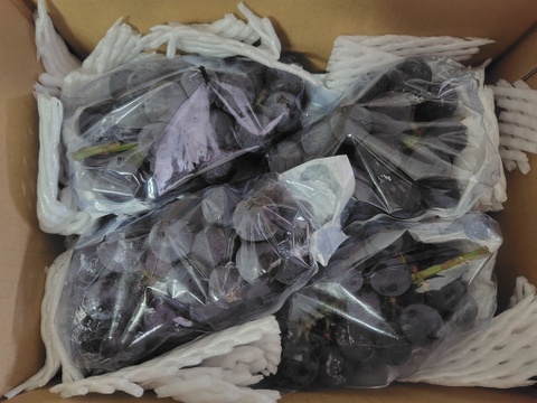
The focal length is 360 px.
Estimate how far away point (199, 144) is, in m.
0.255
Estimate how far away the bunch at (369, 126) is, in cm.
29.6
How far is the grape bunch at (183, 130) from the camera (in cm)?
29.6
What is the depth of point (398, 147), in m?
0.255
